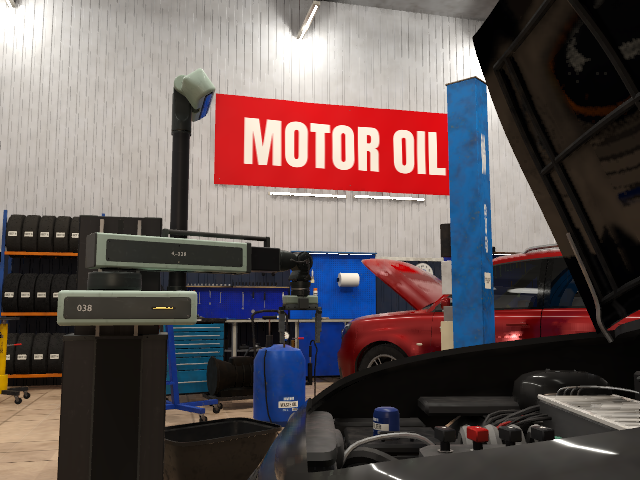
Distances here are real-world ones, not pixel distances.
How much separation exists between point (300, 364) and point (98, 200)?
5138 mm

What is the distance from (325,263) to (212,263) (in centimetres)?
758.0

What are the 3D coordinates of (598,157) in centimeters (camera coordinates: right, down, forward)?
(79.4, -23.5, 173.7)

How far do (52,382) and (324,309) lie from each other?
393.3cm

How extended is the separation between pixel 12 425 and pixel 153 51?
19.162ft

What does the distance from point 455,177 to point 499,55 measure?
290.8 cm

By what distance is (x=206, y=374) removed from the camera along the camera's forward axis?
6497 millimetres

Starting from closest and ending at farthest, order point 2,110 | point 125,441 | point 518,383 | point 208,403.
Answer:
point 125,441 < point 518,383 < point 208,403 < point 2,110

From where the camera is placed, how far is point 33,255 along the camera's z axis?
7993 mm

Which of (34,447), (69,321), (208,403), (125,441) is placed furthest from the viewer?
(208,403)

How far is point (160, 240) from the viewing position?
5.654ft

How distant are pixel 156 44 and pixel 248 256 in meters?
8.17

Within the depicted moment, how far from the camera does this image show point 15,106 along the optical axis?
8558mm

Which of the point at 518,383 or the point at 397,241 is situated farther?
the point at 397,241

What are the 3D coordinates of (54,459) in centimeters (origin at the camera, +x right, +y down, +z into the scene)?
(-178.9, 147.9, 410.8)

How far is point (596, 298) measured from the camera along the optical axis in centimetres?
195.9

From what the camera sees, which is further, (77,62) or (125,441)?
(77,62)

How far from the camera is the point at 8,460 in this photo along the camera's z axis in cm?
408.1

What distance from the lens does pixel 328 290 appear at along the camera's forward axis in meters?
9.33

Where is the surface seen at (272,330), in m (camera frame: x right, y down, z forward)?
(-0.709, 1.350, 9.098)

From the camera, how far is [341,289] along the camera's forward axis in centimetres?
938.6

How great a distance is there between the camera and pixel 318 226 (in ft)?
30.98

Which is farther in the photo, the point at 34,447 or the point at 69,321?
the point at 34,447
